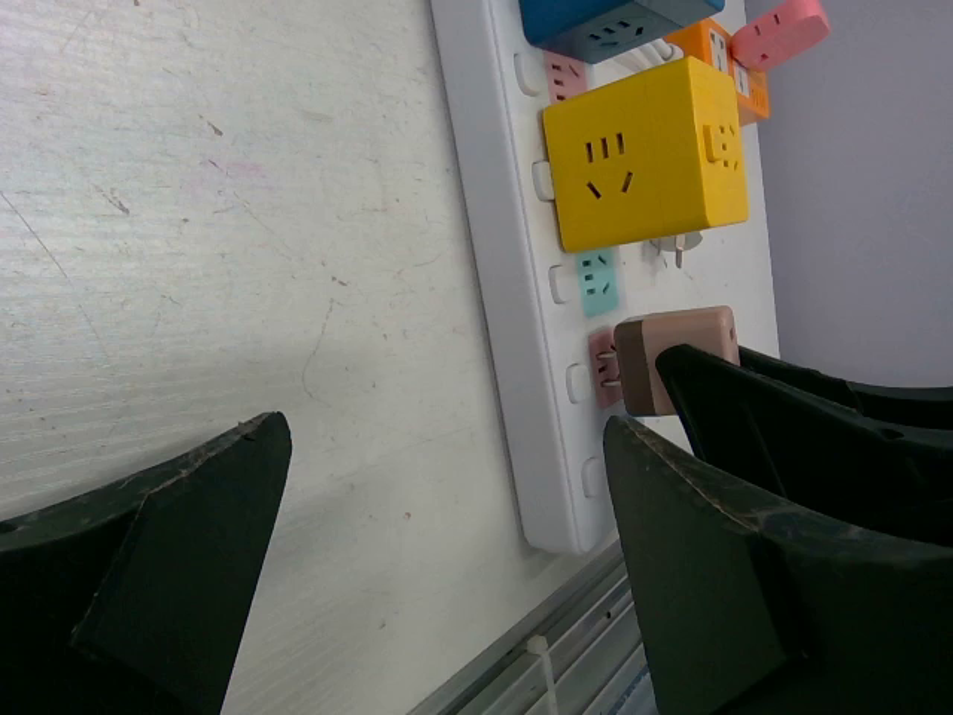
### How far are the pincers' tips from the blue cube near column 590, row 30? I need it in cm. Reply in plain English.
The distance separating the blue cube near column 590, row 30 from the fingertips is 16.7 cm.

### Measure the sideways offset of the yellow cube near column 646, row 157 from the jaws. I need it in cm. Reply in plain English.
The left-right offset of the yellow cube near column 646, row 157 with respect to the end effector is 7.0 cm to the right.

### What is the Euclidean distance from the gripper fingertips to the pink USB charger plug? I need it in cm. Reply in plain English.
Right now, the pink USB charger plug is 41.8 cm from the gripper tips.

### Is the white power strip on the gripper's right or left side? Reply in plain English.
The side of the gripper that the white power strip is on is the right.

### What's the z-distance of the white power strip from the camera? I need it in cm. Reply in plain English.
Along the camera's viewing axis, the white power strip is 23.1 cm out.

